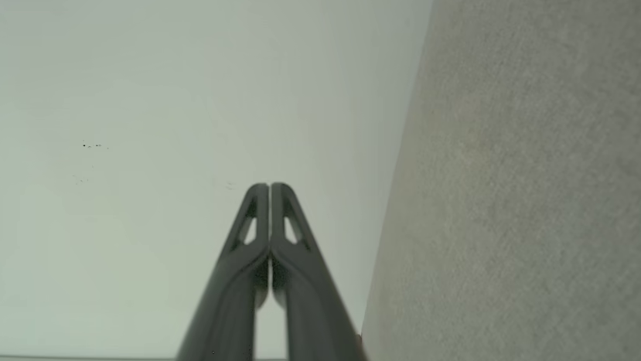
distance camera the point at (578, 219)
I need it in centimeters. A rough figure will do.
18
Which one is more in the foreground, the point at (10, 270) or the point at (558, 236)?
point at (558, 236)
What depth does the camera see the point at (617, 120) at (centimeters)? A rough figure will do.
16
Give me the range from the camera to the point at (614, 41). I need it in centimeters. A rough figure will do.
16
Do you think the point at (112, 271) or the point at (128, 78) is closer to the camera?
point at (128, 78)
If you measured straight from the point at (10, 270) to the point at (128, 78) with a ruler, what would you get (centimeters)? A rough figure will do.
51
